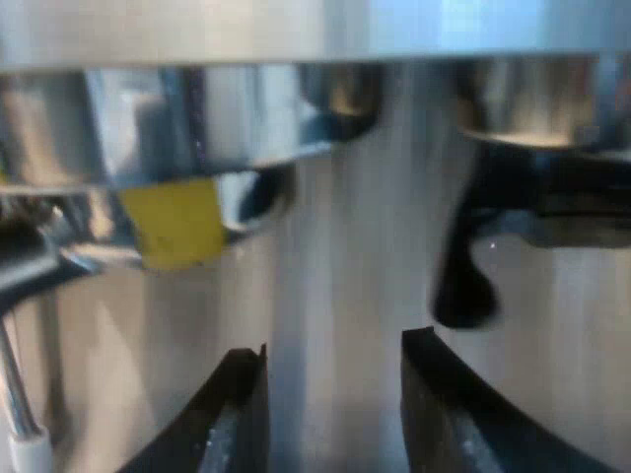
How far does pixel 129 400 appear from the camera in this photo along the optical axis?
0.711ft

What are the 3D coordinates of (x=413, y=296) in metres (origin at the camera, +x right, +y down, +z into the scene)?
(0.028, 0.015, 0.187)

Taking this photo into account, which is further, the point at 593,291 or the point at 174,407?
the point at 174,407

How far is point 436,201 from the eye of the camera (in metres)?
0.18

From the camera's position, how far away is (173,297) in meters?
0.20

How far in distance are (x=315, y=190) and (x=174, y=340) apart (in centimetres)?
7.2

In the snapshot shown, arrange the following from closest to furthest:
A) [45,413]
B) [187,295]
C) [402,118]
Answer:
[402,118], [187,295], [45,413]

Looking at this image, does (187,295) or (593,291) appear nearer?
(593,291)

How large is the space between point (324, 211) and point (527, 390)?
0.278ft

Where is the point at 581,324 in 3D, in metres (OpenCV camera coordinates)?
(0.076, 0.023, 0.181)

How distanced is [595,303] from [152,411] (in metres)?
0.15

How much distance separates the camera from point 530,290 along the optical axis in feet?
0.59

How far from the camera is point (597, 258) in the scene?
17.4cm

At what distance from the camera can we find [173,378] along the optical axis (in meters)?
0.21

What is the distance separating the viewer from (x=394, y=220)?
18.4 cm

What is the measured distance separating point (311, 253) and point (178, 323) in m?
0.05

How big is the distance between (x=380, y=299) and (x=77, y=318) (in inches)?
4.10

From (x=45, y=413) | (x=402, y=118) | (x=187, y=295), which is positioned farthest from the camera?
(x=45, y=413)

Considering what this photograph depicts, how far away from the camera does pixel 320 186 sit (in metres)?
0.18

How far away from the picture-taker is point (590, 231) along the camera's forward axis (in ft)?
0.49

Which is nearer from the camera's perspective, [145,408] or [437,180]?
[437,180]

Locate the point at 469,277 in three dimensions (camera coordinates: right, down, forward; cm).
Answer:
(2.8, 0.6, 11.5)

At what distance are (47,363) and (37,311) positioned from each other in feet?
0.07
